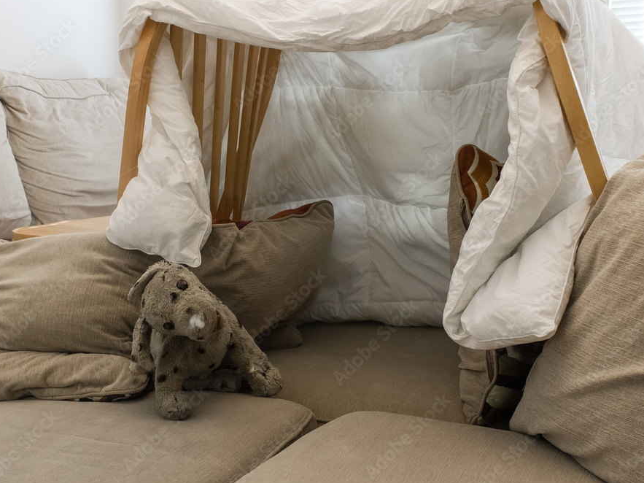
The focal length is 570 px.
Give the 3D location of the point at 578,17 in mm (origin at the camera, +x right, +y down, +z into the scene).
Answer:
(447, -389, 998)

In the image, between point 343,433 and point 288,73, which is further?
point 288,73

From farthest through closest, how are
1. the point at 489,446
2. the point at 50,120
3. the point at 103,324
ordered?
the point at 50,120 → the point at 103,324 → the point at 489,446

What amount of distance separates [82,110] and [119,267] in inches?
48.6

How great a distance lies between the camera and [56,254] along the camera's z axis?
1.23 meters

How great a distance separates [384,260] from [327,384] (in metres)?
0.44

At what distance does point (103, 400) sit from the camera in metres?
1.13

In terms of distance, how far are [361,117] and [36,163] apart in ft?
3.91

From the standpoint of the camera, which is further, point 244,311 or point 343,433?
point 244,311

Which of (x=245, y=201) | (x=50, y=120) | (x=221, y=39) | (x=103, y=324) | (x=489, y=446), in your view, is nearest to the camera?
(x=489, y=446)

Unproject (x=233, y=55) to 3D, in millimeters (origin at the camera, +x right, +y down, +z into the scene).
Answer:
(-235, -496, 1521)

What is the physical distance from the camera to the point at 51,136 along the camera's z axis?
2.05m

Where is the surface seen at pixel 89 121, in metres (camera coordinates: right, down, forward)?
(-0.90, -0.46, 2.21)

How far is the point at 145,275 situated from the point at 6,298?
0.34m

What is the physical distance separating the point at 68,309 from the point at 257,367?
40 centimetres

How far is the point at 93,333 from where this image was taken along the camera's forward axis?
116 centimetres

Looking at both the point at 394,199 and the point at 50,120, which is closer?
the point at 394,199

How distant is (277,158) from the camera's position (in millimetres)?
1671

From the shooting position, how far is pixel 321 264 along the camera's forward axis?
4.88ft

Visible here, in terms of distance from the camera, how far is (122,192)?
130 centimetres

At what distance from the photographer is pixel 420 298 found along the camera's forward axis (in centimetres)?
155

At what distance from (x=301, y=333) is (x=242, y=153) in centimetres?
53

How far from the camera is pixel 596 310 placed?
850mm
